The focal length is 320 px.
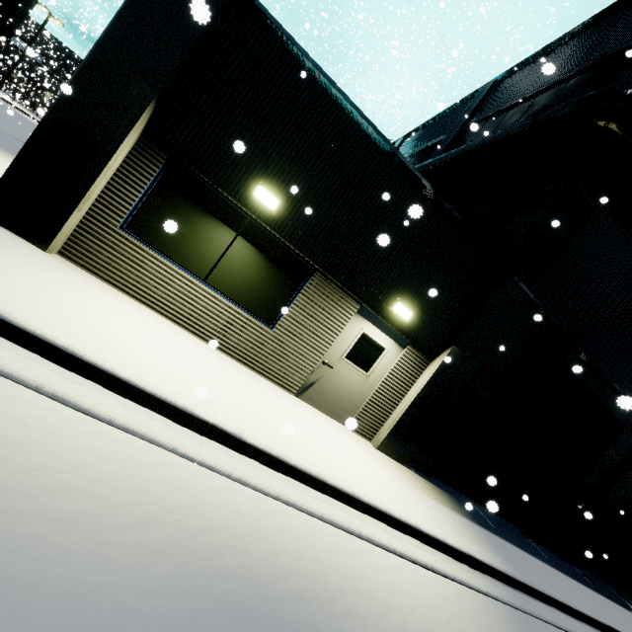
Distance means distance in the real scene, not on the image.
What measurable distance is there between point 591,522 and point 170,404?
13.1 metres

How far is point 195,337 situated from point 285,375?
1905 mm

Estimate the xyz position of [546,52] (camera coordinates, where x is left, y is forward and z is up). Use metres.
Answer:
(-8.86, 12.15, 10.12)

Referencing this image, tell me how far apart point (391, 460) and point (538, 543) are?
683cm

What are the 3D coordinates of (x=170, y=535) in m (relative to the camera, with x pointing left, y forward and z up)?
(1.09, 2.37, -1.65)

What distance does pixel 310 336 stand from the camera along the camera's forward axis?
6352 millimetres

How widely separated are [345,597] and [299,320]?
4188 mm

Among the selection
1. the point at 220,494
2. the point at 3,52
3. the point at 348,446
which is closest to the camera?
the point at 220,494

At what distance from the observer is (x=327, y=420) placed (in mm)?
6602

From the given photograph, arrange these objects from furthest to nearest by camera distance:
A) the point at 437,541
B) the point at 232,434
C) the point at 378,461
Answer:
the point at 378,461 > the point at 437,541 > the point at 232,434

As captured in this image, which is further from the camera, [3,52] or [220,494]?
[3,52]

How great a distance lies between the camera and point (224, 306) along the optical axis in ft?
19.0

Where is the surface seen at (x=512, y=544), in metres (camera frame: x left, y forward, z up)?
(-4.65, 7.49, -5.42)

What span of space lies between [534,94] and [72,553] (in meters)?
16.0

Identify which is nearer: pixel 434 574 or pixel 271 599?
pixel 271 599

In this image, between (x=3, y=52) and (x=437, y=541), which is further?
(x=3, y=52)

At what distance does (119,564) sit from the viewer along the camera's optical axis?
1.98 metres

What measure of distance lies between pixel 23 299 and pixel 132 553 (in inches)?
111

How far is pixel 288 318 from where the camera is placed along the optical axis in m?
6.16

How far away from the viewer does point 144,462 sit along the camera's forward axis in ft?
9.24

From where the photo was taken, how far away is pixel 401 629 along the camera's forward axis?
3059 mm

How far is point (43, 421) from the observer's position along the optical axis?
252 cm

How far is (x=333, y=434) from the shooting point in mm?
6070
